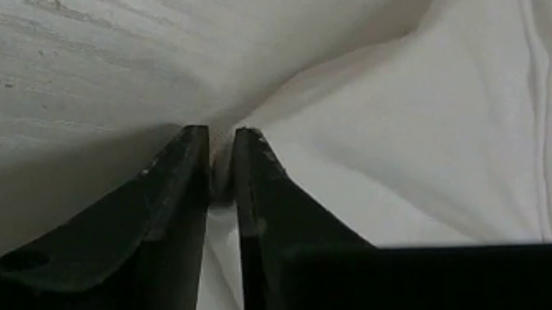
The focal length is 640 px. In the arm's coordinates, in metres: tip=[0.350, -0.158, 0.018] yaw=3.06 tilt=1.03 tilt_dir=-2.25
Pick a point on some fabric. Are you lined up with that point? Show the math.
Fabric: at (425, 136)
Going straight down, the gripper lands at: (198, 137)
Offset right in the picture: about 0.090 m
Offset up in the picture: about -0.011 m
Picture right, in the arm's axes = (cos(yaw), sin(yaw)) = (cos(3.06), sin(3.06)) = (-0.997, 0.082)
Picture up, in the arm's axes = (-sin(yaw), cos(yaw)) = (-0.082, -0.997)
Move = offset right * picture right + offset up * picture up = 0.090 * (-0.997, 0.082) + (-0.011) * (-0.082, -0.997) = (-0.089, 0.018) m
Goal = tip + move = (0.350, -0.158) + (-0.089, 0.018) = (0.261, -0.140) m
Length of the move = sqrt((-0.089)^2 + 0.018^2) = 0.091 m
Lined up (within 0.02 m)? 0.091 >= 0.02, so no
